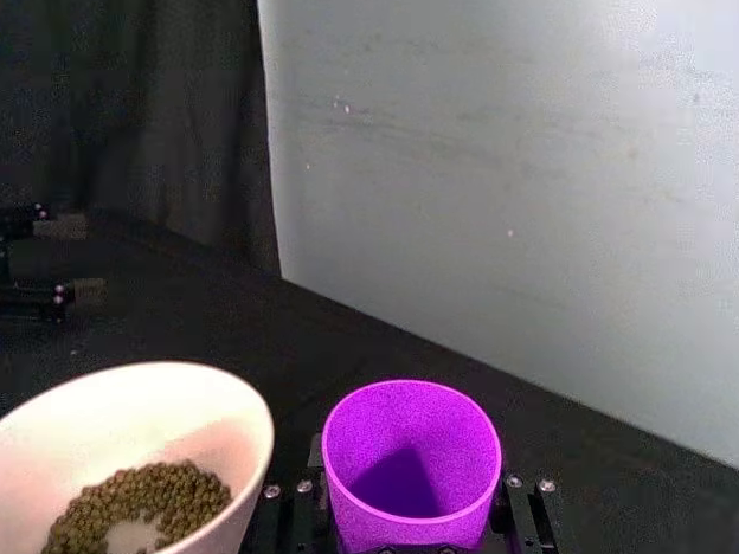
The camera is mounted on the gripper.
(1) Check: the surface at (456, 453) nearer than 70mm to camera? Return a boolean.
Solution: false
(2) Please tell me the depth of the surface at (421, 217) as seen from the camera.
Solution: around 787mm
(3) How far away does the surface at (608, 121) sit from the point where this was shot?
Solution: around 586mm
